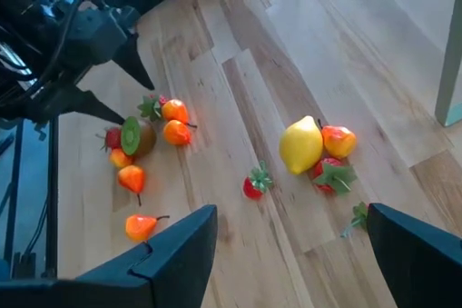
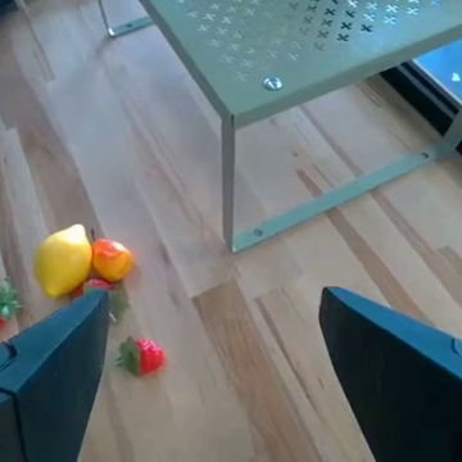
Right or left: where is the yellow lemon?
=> left
